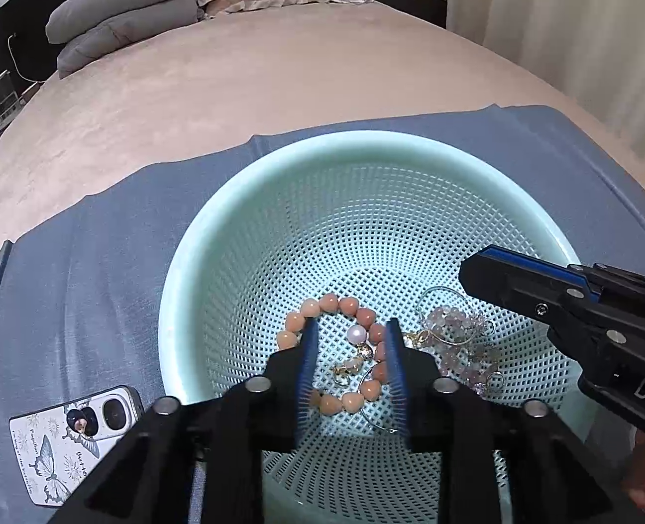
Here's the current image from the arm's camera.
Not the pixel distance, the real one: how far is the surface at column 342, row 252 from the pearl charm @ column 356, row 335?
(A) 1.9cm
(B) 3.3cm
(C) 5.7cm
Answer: C
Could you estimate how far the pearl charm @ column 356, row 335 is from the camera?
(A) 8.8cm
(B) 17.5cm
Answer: B
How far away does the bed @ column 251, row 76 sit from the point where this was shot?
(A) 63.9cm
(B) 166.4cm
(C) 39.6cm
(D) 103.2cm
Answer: C
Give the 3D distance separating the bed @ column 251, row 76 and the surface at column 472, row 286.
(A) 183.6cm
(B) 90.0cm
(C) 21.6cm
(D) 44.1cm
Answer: D
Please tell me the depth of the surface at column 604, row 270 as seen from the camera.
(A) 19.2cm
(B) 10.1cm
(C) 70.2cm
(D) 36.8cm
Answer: B
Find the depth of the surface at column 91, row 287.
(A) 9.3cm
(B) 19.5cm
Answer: B
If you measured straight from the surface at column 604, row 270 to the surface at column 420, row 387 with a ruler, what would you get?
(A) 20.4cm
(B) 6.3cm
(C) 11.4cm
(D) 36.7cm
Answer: C
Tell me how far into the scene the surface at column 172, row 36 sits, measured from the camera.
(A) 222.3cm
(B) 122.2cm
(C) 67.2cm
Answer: C
